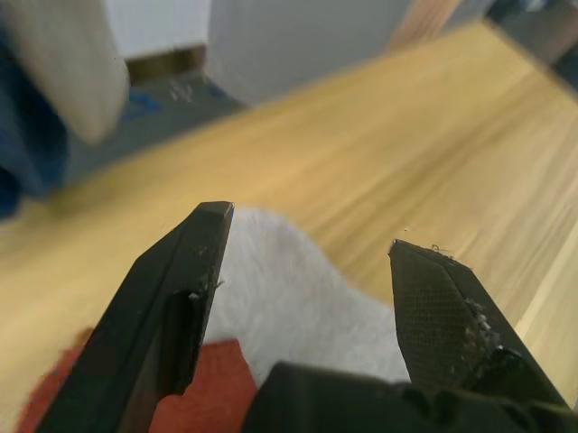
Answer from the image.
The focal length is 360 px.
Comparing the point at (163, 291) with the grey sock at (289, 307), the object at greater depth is the grey sock at (289, 307).
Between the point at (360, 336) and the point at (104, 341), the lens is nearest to the point at (104, 341).
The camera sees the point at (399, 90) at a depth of 0.316 meters.
